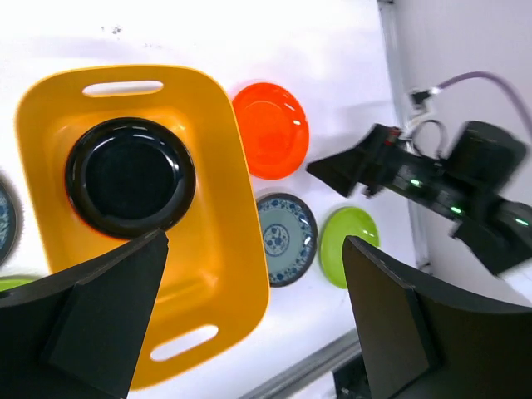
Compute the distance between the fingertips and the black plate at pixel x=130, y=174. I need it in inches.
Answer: Measured at the fingertips, my distance to the black plate at pixel x=130, y=174 is 11.7 in.
